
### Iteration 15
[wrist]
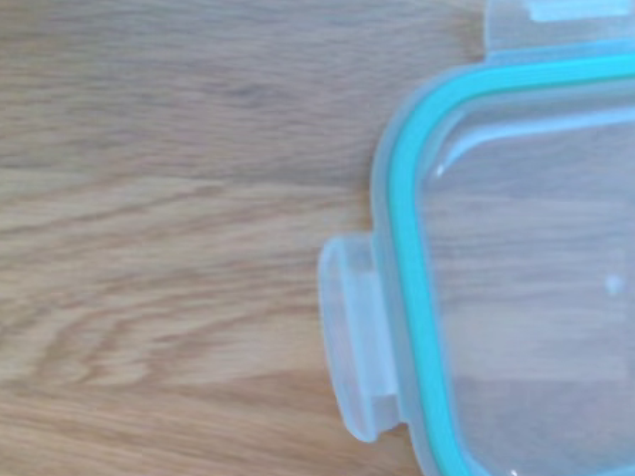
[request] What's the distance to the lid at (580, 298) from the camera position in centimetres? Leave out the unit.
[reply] 23.9
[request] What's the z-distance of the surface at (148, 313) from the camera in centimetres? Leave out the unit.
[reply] 20.6
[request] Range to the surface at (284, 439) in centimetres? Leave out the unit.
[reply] 21.3

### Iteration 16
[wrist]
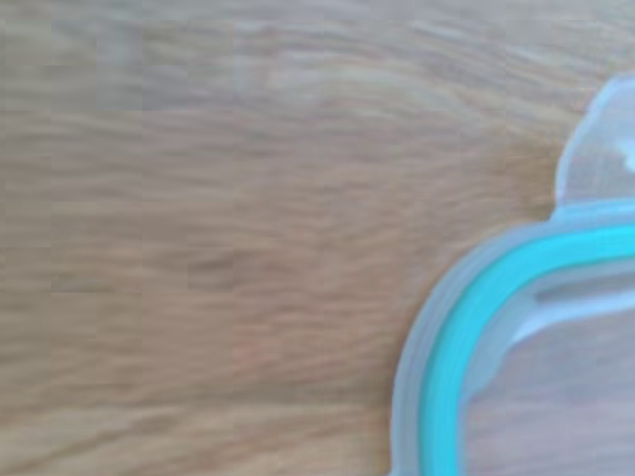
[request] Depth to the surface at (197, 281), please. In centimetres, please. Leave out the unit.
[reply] 13.8

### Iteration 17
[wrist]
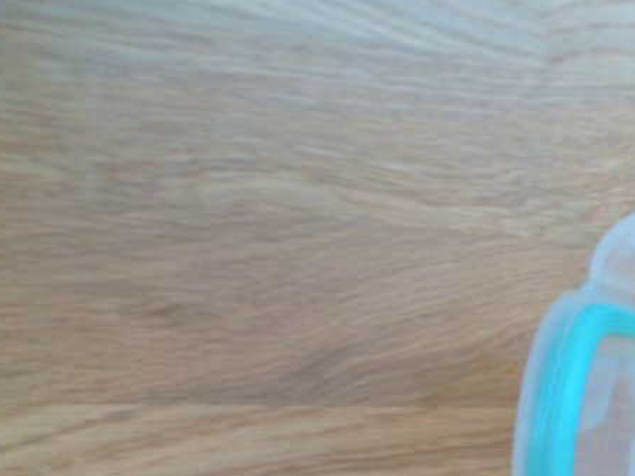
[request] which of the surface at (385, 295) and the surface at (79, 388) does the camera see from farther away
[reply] surface at (385, 295)
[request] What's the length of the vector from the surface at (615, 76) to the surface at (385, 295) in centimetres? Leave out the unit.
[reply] 10.6
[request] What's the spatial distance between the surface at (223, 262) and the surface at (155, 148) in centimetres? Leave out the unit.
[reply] 3.3

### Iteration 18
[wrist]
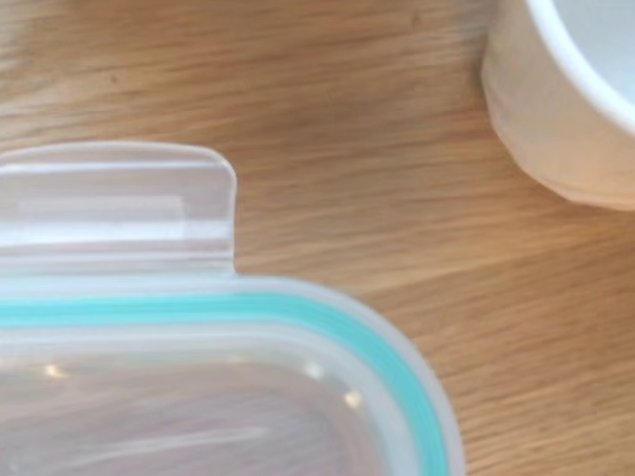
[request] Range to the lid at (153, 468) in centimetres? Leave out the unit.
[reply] 21.4

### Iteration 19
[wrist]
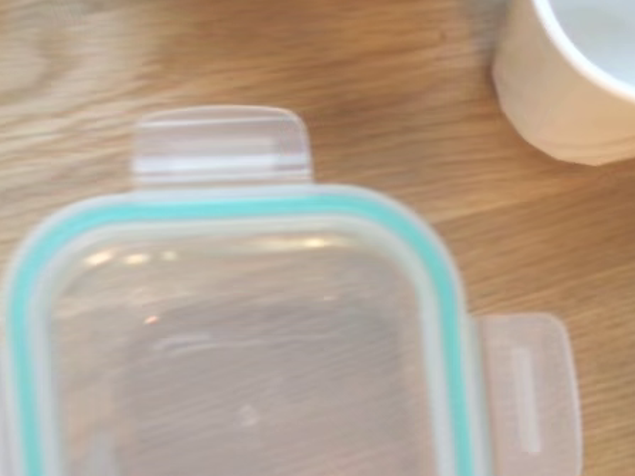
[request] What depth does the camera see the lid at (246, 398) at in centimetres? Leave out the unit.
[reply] 29.7
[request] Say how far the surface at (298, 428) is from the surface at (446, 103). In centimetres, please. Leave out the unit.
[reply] 13.1
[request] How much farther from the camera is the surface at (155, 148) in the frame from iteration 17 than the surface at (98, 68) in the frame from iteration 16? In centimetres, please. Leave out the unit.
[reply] 8.0
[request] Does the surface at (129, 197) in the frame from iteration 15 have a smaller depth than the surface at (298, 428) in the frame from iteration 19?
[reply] yes
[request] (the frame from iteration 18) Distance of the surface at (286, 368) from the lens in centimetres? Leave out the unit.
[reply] 21.8
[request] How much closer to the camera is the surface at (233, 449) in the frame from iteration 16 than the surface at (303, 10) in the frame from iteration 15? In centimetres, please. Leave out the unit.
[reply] 8.4
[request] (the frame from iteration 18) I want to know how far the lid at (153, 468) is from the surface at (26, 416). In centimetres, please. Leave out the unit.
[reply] 3.5
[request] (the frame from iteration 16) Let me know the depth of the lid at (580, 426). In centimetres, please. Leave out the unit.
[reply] 17.1
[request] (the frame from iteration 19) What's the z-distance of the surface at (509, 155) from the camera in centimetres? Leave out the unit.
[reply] 31.6
